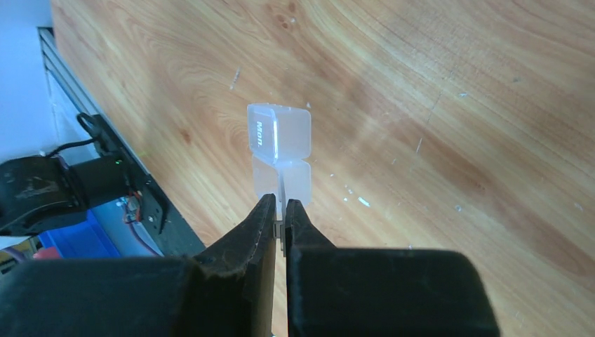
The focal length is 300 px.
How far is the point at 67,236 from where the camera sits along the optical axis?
0.609 metres

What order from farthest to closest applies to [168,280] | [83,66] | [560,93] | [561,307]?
[83,66] → [561,307] → [560,93] → [168,280]

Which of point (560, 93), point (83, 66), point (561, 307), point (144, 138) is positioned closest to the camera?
point (560, 93)

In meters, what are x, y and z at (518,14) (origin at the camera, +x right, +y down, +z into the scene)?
(0.086, -0.059, 0.115)

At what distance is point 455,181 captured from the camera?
0.490ft

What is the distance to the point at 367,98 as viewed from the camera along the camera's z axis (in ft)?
0.544

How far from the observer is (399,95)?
0.154m

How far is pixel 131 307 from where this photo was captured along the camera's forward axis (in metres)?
0.031

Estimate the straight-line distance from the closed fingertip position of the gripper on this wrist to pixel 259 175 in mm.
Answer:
34

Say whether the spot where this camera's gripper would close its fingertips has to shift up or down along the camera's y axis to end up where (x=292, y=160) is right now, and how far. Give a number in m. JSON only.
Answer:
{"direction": "up", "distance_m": 0.021}

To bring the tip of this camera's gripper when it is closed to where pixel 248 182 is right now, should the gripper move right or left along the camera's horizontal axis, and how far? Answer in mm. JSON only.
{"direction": "left", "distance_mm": 34}

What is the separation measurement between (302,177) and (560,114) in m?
0.114

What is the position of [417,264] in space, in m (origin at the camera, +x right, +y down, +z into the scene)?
(0.014, 0.011, 0.033)

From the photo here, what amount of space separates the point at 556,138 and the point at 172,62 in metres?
0.284

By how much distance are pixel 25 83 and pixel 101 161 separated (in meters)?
0.320

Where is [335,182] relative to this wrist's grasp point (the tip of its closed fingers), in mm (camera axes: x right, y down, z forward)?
(33, -8, 49)

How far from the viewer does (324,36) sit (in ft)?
0.560

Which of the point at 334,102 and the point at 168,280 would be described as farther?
the point at 334,102

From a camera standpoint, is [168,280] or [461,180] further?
[461,180]

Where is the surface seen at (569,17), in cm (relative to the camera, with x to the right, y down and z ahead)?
(9.8, -5.3, 10.7)

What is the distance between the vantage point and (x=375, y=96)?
0.163 m

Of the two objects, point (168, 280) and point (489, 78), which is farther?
point (489, 78)

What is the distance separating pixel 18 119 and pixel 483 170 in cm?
78.1

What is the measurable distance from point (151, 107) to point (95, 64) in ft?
0.486

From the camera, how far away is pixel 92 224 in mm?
641

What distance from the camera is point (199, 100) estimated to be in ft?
0.883

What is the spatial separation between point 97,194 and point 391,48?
1.294ft
